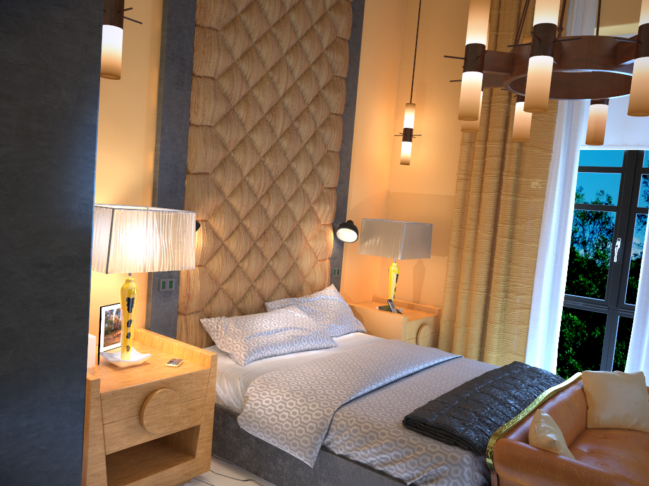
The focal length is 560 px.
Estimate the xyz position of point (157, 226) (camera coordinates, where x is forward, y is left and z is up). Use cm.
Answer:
(269, 80, 14)

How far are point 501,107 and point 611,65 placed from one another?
2265 mm

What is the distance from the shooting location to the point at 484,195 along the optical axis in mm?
4523

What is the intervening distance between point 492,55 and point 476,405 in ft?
5.39

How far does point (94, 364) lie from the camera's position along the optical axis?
278cm

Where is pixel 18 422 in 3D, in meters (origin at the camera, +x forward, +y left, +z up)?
(1.62, 0.88, -0.48)

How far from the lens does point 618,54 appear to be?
7.23ft

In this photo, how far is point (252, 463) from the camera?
301cm

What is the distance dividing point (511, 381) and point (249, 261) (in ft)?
6.08

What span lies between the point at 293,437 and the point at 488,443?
929 millimetres

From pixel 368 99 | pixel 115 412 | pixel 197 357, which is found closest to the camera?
pixel 115 412

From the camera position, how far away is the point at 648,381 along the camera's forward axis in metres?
3.89

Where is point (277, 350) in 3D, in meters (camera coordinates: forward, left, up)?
(3.51, 0.29, -0.60)

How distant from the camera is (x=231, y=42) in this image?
354 cm

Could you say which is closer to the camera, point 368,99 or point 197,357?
point 197,357

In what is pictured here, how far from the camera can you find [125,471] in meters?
2.71

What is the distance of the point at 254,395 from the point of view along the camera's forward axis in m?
2.98

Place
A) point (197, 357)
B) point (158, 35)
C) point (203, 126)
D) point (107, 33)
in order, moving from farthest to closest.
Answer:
point (203, 126) → point (158, 35) → point (197, 357) → point (107, 33)

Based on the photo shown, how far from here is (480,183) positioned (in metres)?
4.58

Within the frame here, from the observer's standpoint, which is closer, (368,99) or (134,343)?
(134,343)

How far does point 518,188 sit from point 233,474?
2.99 meters

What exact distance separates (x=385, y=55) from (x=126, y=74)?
2.67m

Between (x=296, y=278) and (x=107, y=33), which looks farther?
(x=296, y=278)
